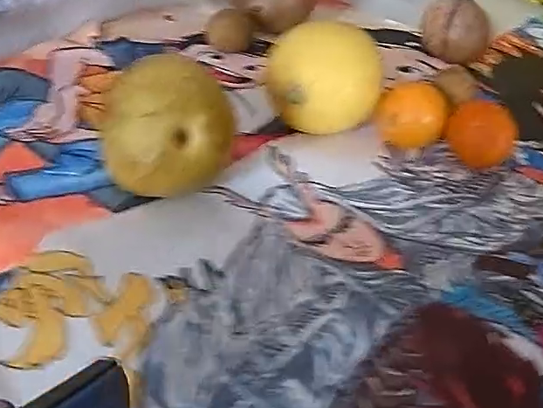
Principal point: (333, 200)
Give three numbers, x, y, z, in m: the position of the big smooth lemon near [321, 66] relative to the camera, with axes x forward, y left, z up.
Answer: (0.278, 0.006, 0.062)
